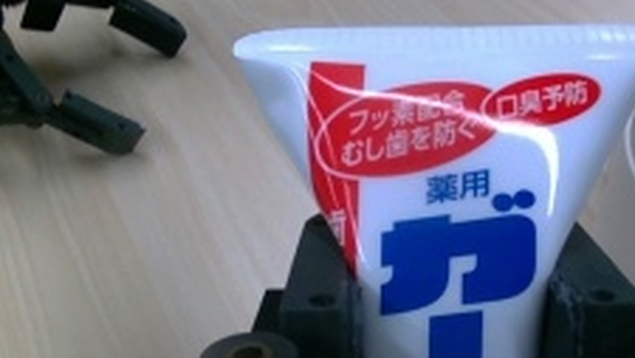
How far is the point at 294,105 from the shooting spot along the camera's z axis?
0.270ft

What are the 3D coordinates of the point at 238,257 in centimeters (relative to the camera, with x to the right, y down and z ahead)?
(-3.5, 3.6, 28.3)

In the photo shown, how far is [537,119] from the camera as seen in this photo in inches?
2.98

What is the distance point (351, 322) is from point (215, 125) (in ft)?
0.891

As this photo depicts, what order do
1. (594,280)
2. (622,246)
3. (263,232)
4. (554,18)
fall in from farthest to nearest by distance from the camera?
1. (554,18)
2. (263,232)
3. (622,246)
4. (594,280)

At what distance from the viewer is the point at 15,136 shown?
35.8 cm

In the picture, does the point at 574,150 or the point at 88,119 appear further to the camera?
the point at 88,119

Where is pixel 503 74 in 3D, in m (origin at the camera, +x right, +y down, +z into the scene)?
(0.023, -0.013, 0.075)

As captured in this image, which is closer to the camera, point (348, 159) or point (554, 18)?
point (348, 159)

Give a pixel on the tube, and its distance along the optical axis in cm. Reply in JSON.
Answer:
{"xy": [447, 232], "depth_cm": 7.9}

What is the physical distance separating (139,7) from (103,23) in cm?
7.0

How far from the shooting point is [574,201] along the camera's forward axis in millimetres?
78

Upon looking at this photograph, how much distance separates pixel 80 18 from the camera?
1.388 feet

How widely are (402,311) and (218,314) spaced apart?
0.195m

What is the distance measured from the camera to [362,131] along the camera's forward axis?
79mm

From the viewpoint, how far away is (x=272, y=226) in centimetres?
29.1

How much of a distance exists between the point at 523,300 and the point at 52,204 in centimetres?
29.0

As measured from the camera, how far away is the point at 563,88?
0.075 m
